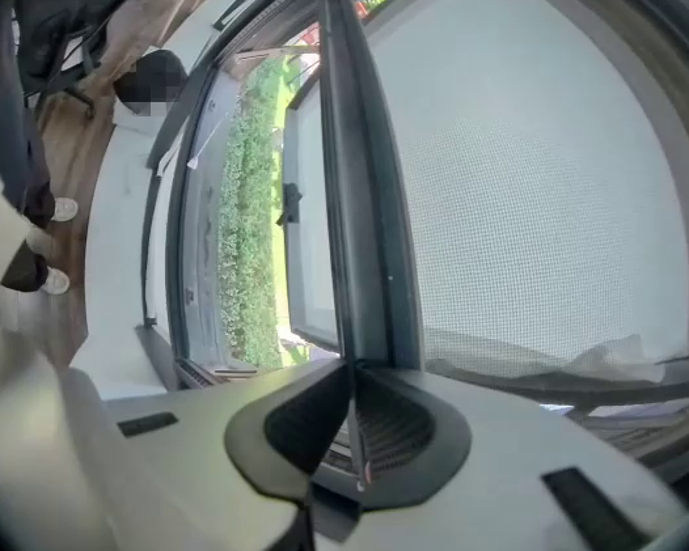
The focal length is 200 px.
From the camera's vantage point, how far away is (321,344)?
0.466m

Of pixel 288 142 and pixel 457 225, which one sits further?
pixel 288 142

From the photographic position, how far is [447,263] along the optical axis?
0.262 m

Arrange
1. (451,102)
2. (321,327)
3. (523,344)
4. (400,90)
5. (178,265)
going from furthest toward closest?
(321,327) > (178,265) > (400,90) > (451,102) > (523,344)

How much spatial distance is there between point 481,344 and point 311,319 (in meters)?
0.428

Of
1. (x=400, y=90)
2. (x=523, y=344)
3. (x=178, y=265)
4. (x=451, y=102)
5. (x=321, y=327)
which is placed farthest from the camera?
(x=321, y=327)

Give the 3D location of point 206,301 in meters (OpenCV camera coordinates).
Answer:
(-0.308, 0.062, 0.395)

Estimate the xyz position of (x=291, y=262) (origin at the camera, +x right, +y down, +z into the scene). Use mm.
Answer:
(-155, -37, 568)

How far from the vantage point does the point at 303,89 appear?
499mm

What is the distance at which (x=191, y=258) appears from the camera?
36.2 centimetres

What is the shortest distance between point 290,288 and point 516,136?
1.927 ft

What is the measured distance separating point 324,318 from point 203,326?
0.924ft

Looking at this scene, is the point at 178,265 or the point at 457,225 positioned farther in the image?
the point at 178,265

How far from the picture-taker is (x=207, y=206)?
407mm

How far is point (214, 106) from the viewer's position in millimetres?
373

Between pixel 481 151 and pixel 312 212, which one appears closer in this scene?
pixel 481 151

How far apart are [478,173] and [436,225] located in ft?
0.312

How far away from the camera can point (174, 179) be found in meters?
0.327

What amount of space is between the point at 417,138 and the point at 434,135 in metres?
0.031

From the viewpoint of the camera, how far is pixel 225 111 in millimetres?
413

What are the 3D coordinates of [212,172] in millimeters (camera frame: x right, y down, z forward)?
(-338, -257, 414)

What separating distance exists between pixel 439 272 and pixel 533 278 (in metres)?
0.125

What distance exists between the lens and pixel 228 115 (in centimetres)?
42.7
